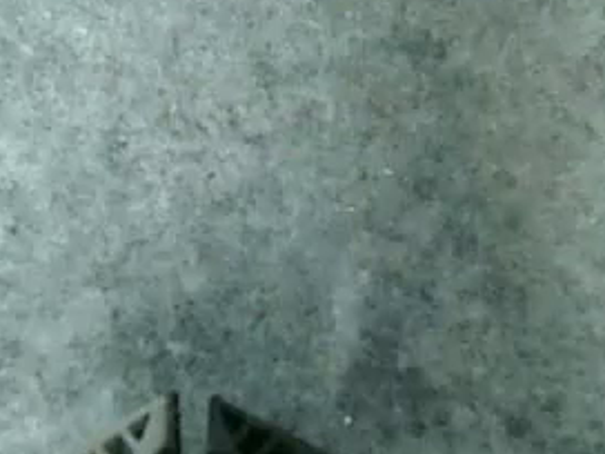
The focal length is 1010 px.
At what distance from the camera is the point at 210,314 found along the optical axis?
0.179m

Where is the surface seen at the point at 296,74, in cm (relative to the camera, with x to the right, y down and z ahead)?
(-0.1, -2.7, 18.2)

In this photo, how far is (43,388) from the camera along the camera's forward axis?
17.6 cm

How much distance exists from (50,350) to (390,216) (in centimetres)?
6.5

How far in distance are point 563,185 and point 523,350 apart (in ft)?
0.100

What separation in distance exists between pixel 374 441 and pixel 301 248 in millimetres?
37

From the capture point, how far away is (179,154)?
180 millimetres

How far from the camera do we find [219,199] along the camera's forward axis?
18.0 centimetres

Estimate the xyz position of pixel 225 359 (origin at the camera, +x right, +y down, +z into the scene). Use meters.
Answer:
(-0.014, 0.023, 0.178)

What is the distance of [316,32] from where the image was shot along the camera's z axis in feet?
0.601

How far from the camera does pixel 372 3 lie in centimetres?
18.4

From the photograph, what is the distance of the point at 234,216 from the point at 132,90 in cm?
2.9

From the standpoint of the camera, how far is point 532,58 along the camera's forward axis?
0.185m

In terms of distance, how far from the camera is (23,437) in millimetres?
175

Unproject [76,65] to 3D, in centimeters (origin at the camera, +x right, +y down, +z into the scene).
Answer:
(-4.0, -2.9, 18.0)

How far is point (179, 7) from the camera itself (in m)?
0.182

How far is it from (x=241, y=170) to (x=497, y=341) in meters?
0.055

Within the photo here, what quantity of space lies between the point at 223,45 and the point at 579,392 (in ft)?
0.292
